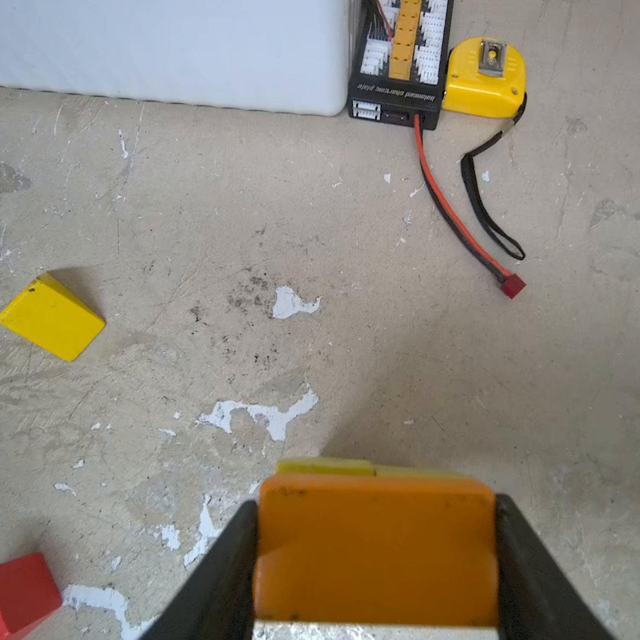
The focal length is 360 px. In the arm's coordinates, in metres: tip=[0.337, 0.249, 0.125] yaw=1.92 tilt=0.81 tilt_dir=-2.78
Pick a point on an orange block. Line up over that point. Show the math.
Orange block: pixel (375, 553)
Spot straight below the gripper: (363, 522)
Error right in the image ≈ 0.003 m
Error up in the image ≈ -0.005 m
Image right, in the arm's axes = (cos(yaw), sin(yaw)) = (cos(1.92), sin(1.92)) = (-0.342, 0.940)
Image up, in the arm's axes = (-sin(yaw), cos(yaw)) = (-0.940, -0.342)
Move = error right * image right + error up * image up = 0.003 * (-0.342, 0.940) + (-0.005) * (-0.940, -0.342) = (0.004, 0.005) m
Target = tip + move = (0.337, 0.249) + (0.004, 0.005) = (0.341, 0.254) m
Distance to move = sqrt(0.004^2 + 0.005^2) = 0.006 m
Lined up to begin with (within 0.02 m)? 0.006 < 0.02, so yes
